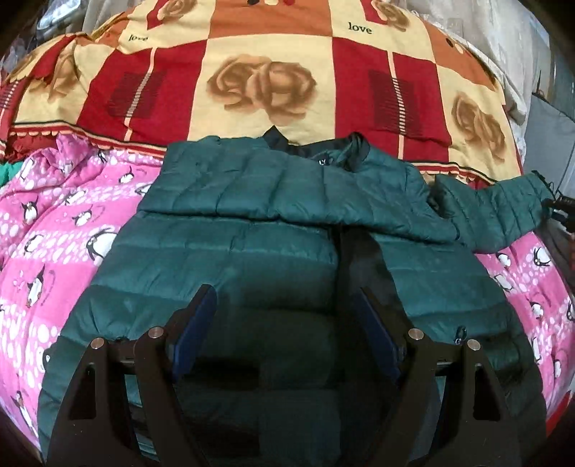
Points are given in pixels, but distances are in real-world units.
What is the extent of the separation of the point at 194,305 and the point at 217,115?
37.6 centimetres

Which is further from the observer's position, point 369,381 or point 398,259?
point 398,259

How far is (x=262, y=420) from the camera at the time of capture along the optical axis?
0.082 meters

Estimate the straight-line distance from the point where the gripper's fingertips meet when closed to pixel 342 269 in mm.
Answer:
61

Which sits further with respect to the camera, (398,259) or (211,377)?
(398,259)

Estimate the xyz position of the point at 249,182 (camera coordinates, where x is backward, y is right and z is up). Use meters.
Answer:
(-0.233, -0.038, 0.058)

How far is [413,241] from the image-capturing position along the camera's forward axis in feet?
0.731

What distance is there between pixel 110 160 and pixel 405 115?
62.8cm

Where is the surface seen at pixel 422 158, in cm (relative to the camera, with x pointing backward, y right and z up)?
(-37.6, 28.4, 16.0)

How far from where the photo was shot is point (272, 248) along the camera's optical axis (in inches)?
7.10

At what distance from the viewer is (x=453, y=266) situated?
198 mm

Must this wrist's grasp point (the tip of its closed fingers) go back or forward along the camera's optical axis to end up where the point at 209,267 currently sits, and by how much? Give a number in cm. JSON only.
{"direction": "forward", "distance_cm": 2.6}

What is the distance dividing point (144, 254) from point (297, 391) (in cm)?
15.1

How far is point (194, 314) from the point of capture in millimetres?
83

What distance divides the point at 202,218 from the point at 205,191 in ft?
0.109

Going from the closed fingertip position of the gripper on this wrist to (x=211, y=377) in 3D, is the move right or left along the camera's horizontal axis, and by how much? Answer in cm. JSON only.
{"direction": "left", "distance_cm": 4.0}

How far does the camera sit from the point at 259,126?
0.359 metres

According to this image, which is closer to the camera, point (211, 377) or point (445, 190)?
point (211, 377)

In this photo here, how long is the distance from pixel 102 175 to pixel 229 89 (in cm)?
31.9

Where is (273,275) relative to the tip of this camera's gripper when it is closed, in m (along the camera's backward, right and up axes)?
(-0.027, -0.008, 0.006)

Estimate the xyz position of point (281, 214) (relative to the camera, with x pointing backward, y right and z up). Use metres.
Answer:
(-0.203, -0.003, 0.019)

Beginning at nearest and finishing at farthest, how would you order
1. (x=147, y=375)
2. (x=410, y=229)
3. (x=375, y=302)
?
(x=147, y=375)
(x=375, y=302)
(x=410, y=229)

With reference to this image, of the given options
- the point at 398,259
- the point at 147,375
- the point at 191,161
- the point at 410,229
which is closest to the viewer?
the point at 147,375

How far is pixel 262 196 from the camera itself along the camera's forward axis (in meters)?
0.211

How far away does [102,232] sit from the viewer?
195 mm

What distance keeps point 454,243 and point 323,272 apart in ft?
0.759

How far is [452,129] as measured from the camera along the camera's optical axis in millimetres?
357
